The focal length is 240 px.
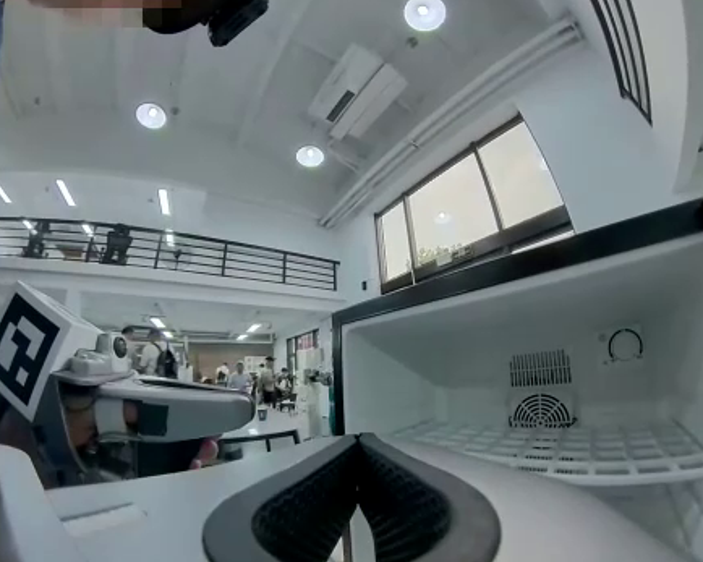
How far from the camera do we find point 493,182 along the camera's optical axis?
3150 mm

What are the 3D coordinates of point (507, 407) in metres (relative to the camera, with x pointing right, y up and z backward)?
(0.234, -0.181, -0.295)

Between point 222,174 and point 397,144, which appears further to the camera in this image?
point 222,174

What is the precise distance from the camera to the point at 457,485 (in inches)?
2.14

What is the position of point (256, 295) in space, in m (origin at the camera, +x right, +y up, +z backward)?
(-1.854, -0.256, -4.647)

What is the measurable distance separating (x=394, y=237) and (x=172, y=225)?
13.893 feet

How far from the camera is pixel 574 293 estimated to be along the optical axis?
0.152m

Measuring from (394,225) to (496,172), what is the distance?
2148 millimetres

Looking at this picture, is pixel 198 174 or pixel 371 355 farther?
pixel 198 174

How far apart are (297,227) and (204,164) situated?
7.406 feet

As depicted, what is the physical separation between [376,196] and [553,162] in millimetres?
3178

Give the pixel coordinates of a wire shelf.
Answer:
[582, 451]

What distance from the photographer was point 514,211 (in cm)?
283.9

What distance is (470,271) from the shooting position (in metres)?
0.191

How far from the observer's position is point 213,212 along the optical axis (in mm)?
4516

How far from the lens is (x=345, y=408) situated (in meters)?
0.277

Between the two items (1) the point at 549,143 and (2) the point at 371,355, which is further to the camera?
(1) the point at 549,143

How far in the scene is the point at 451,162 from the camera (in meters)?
3.803
